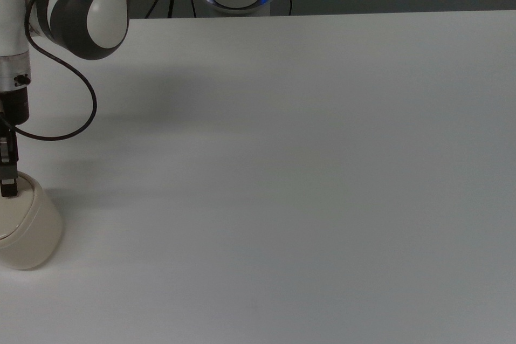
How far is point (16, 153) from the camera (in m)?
0.705
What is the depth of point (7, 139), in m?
0.670
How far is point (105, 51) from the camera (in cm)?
64.0
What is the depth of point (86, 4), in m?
0.593
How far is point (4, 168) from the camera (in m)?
0.672
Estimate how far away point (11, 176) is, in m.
0.705
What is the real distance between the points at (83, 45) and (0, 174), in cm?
23.1
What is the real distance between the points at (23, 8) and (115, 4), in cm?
11.6
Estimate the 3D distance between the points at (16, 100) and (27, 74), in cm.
3.8
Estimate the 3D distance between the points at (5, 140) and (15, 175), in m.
0.056
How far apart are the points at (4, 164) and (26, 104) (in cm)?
8.9
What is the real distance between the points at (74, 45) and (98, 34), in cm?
3.5
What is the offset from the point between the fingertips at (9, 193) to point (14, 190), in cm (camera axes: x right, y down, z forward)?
1.2, -0.6, -0.7
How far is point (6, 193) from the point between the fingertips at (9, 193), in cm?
1.8
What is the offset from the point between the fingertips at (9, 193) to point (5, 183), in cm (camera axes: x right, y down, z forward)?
0.8, -1.5, -2.6
